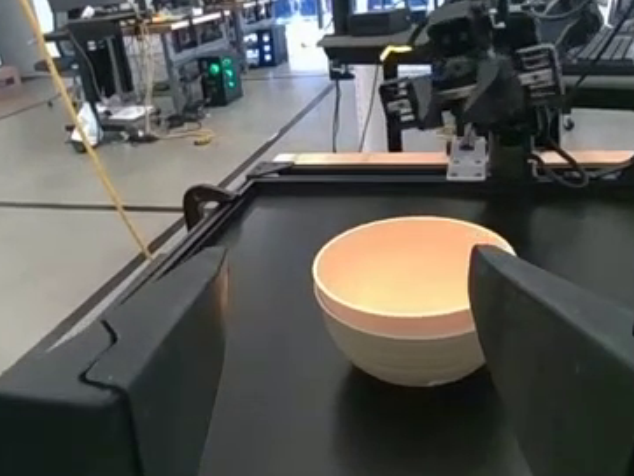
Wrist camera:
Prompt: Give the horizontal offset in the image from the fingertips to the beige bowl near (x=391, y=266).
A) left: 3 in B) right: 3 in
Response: B) right: 3 in

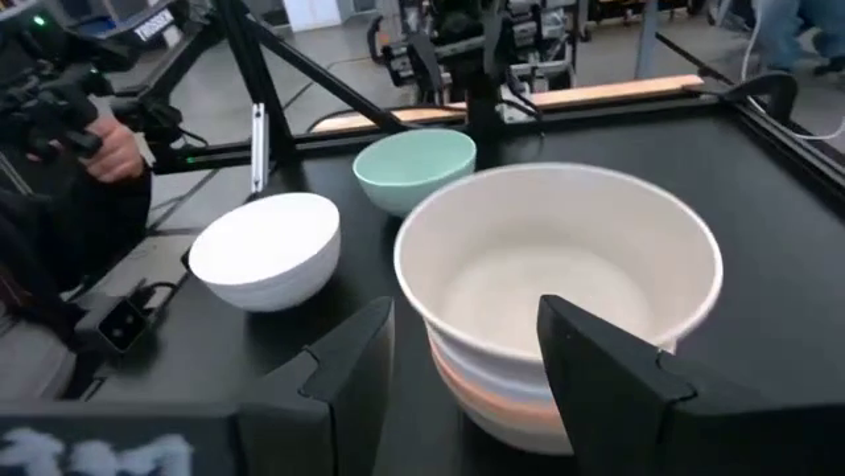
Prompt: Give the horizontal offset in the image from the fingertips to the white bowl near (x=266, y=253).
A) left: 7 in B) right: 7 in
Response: A) left: 7 in

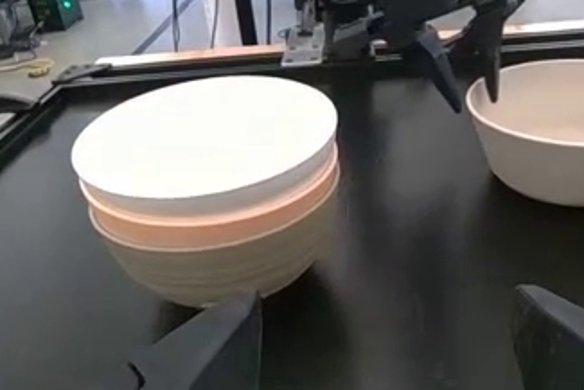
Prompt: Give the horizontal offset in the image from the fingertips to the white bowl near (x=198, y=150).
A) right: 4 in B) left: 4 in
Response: B) left: 4 in

